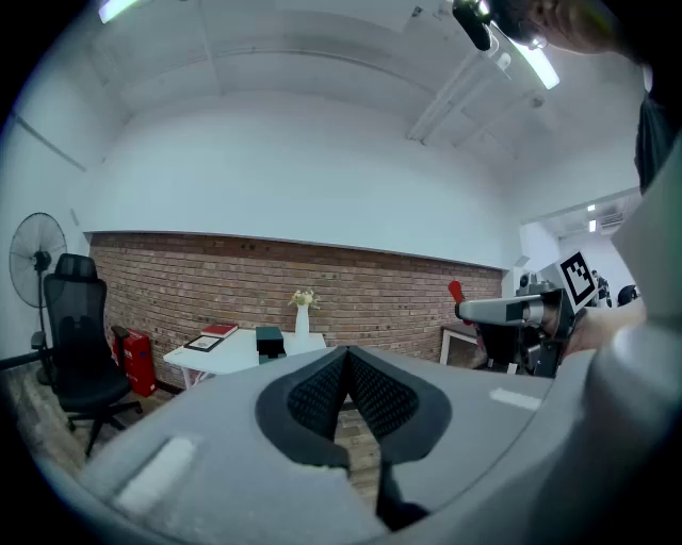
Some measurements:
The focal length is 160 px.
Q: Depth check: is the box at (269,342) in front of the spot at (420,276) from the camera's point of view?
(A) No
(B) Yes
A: B
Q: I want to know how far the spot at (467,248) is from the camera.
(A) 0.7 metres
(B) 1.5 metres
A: B
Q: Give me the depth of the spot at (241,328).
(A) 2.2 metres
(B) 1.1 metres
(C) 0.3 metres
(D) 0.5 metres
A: B
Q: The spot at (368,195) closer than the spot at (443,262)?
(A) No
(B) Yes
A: B
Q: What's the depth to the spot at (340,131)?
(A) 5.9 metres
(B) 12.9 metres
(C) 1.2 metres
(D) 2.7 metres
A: C
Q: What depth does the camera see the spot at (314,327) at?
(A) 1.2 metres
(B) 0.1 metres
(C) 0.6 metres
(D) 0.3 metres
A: A
